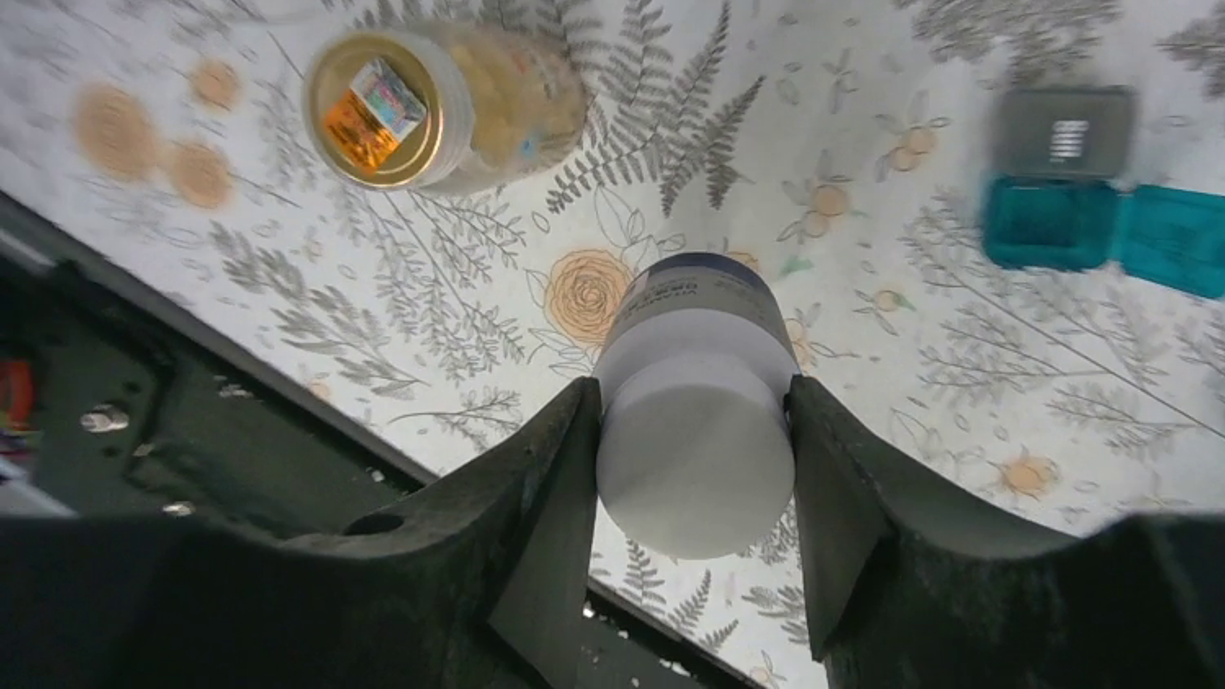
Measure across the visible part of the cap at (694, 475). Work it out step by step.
Actual span ≈ 4.0 cm
Endpoints: (694, 353), (694, 557)
Span in the image = 557 − 353 = 204 px
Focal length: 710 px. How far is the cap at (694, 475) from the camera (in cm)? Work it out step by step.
Distance = focal length × actual span / span in the image = 710 × 4.0 / 204 = 13.9 cm
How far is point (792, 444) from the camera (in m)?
0.132
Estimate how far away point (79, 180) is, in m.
0.303
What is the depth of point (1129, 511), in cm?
27.3
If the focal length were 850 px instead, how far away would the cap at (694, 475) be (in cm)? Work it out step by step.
Distance = focal length × actual span / span in the image = 850 × 4.0 / 204 = 16.7 cm
